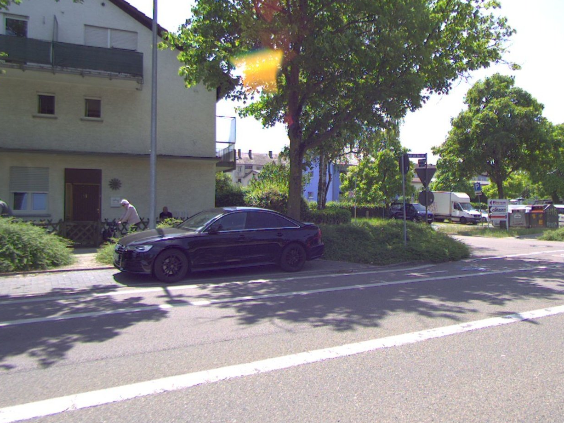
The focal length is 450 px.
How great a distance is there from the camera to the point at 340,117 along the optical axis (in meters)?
13.8

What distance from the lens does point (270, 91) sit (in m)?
14.0

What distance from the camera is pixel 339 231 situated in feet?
46.9

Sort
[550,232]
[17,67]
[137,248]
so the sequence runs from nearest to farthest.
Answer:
[137,248]
[17,67]
[550,232]

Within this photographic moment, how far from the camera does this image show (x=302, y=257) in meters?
12.2

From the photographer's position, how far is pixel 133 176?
18.5 metres

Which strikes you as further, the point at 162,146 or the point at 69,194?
the point at 162,146

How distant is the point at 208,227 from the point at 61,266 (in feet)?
11.1

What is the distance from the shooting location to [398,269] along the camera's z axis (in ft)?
34.7

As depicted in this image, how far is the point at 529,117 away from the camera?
26.8 meters

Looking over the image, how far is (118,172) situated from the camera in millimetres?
18244

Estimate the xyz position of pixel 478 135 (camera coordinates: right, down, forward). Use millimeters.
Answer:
(13028, -4793, 29313)

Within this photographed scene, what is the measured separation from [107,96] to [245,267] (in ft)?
36.3

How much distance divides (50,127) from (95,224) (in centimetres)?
517

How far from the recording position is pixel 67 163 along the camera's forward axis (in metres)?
17.6

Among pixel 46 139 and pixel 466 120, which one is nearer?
pixel 46 139

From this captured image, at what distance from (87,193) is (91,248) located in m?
5.32

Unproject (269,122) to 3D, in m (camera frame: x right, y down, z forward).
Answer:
(-0.45, -3.24, 17.07)

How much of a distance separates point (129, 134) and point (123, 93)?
1576 millimetres

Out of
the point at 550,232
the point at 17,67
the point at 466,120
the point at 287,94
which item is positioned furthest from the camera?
the point at 466,120

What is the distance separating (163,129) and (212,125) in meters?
2.00

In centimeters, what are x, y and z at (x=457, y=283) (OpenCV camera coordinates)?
(320, 126, 816)

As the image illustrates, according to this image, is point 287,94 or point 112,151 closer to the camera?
point 287,94
